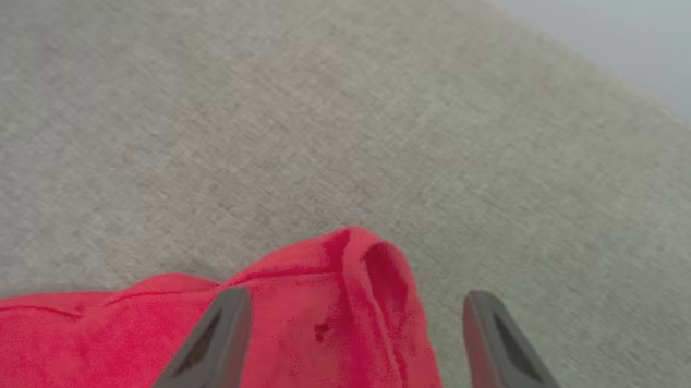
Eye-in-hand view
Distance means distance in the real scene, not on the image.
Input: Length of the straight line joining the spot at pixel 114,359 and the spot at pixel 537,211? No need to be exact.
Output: 14 cm.
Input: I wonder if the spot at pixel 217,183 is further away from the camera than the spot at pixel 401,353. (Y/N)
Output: Y.
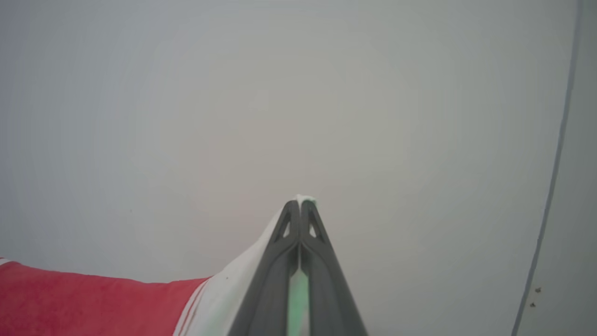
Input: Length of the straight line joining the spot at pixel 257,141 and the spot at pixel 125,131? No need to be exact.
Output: 28 cm.
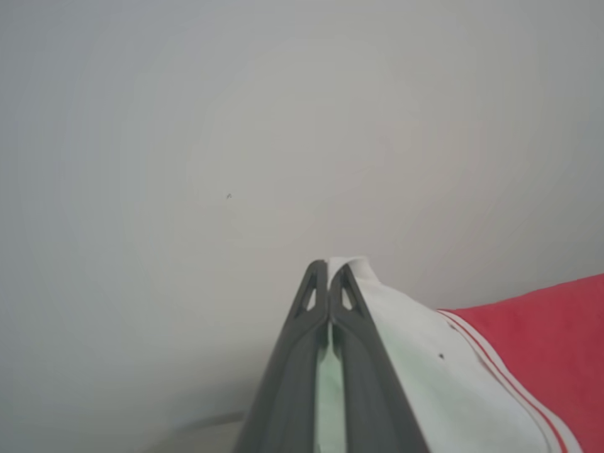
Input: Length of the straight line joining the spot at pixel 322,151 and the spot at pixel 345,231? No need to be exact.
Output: 11 cm.
